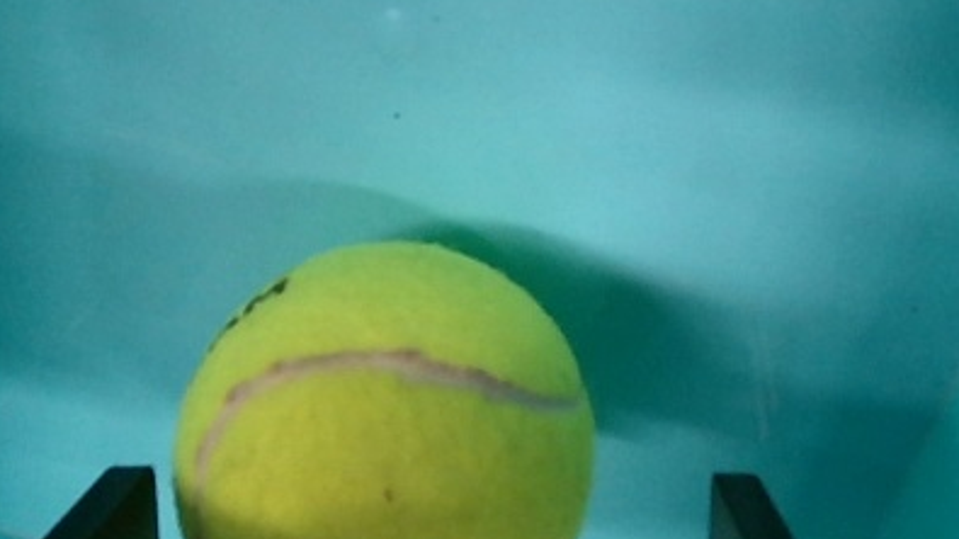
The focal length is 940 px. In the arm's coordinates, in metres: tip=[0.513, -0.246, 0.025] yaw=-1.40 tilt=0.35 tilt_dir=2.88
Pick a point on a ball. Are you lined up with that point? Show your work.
Ball: pixel (382, 489)
Going straight down, the gripper lands at: (441, 493)
Offset right in the picture ≈ -0.002 m
Offset up in the picture ≈ 0.027 m
Picture right, in the arm's axes = (cos(yaw), sin(yaw)) = (cos(-1.40), sin(-1.40)) = (0.170, -0.985)
Picture up, in the arm's axes = (-sin(yaw), cos(yaw)) = (0.985, 0.170)
Move = offset right × picture right + offset up × picture up = -0.002 × (0.170, -0.985) + 0.027 × (0.985, 0.170) = (0.026, 0.007) m
Target = tip + move = (0.513, -0.246) + (0.026, 0.007) = (0.539, -0.239) m
Length of the move = √(0.026² + 0.007²) = 0.027 m
Lined up (within 0.02 m)? 0.027 ≥ 0.02, so no
